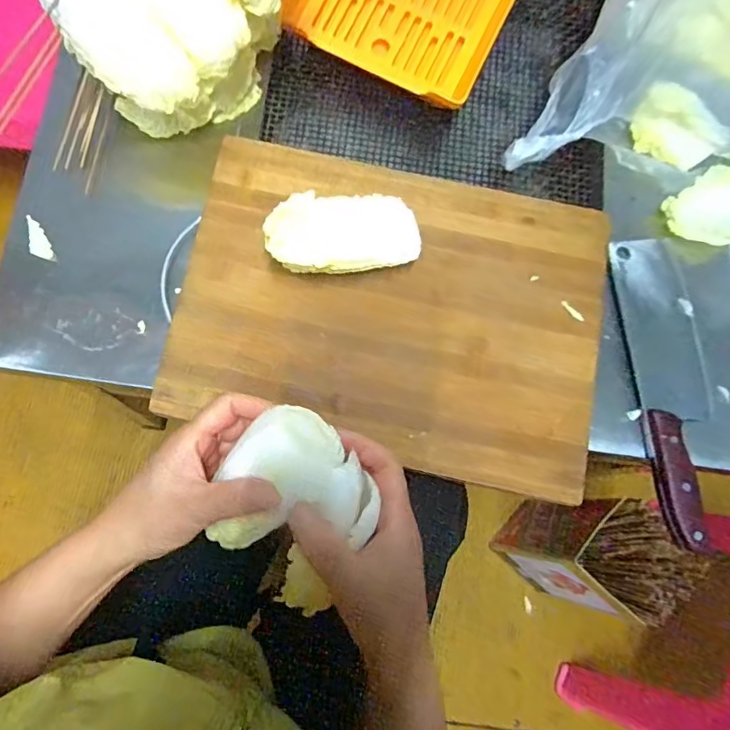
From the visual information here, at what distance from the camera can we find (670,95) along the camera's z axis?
21.58 inches

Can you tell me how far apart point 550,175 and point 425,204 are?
176mm

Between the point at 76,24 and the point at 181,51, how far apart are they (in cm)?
8.2

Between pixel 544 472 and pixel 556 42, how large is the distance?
19.00 inches

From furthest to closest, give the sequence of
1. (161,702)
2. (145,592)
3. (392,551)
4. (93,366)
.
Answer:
1. (93,366)
2. (145,592)
3. (392,551)
4. (161,702)

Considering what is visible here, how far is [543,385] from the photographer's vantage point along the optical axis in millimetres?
474

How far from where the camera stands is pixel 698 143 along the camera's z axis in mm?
564

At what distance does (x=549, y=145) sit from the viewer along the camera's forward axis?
0.478m

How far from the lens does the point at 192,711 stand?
23.4cm

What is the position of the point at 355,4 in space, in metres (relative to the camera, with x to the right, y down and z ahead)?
(-0.018, -0.386, 0.577)

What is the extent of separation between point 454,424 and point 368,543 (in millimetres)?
181

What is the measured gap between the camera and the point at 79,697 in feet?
0.753

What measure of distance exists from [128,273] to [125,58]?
0.575ft

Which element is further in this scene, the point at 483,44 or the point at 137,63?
the point at 483,44

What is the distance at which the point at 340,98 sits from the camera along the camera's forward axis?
0.580 meters

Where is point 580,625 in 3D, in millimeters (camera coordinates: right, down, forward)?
(342, 431, 853)

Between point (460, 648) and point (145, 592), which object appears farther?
point (460, 648)

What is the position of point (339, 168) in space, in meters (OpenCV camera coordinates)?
(-0.030, -0.184, 0.494)

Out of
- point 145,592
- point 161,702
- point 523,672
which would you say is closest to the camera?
point 161,702

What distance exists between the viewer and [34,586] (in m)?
0.265

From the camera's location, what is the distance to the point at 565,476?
448mm

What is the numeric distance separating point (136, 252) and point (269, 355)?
0.574 feet

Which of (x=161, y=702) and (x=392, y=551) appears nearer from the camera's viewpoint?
(x=161, y=702)
